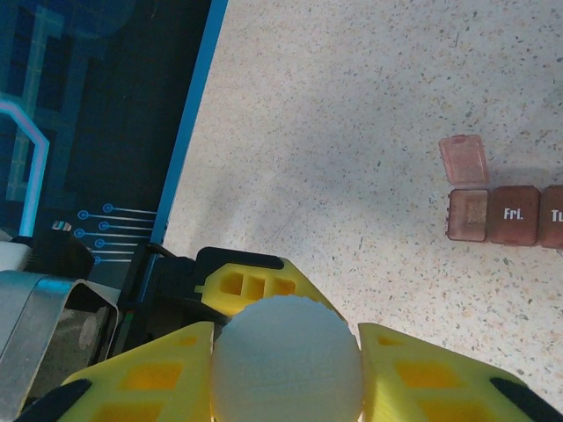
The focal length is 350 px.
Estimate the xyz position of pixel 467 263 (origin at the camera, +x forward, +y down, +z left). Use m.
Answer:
(0.263, 0.037, -0.142)

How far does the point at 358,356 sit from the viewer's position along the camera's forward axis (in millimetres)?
83

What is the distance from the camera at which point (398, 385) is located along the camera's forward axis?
0.199 feet

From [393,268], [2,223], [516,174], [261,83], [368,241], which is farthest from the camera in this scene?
[2,223]

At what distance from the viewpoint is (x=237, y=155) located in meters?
0.503

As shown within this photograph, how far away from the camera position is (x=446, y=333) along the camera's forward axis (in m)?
0.268

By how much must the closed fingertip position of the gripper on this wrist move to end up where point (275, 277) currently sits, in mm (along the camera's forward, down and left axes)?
(57, -7, 4)

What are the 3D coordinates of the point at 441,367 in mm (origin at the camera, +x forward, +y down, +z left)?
(69, 31, -32)

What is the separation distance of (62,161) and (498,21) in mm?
625

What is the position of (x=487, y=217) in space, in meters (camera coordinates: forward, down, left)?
(0.236, 0.002, -0.141)

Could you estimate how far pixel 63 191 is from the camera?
59.1cm

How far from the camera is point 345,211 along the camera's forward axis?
0.352m

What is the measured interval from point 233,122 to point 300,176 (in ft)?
0.586

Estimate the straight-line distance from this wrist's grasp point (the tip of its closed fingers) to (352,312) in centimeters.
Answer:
25.5

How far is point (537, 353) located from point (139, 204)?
0.657 m

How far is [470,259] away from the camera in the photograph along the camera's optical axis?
26.1 cm

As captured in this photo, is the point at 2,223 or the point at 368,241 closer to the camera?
the point at 368,241

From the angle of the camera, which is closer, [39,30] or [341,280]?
[341,280]

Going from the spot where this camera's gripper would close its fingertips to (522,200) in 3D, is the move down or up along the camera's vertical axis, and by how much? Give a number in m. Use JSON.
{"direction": "up", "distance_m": 0.044}

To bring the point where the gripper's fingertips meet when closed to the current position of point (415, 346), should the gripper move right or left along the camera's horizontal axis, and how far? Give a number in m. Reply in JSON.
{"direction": "right", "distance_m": 0.028}

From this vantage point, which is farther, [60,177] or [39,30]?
[60,177]

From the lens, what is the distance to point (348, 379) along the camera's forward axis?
0.255 ft

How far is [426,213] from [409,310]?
0.084 meters

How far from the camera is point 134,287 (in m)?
0.173

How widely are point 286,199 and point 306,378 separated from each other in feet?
1.136

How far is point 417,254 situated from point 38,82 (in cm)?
58.8

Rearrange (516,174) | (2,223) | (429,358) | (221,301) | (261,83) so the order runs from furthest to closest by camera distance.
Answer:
(2,223), (261,83), (516,174), (221,301), (429,358)
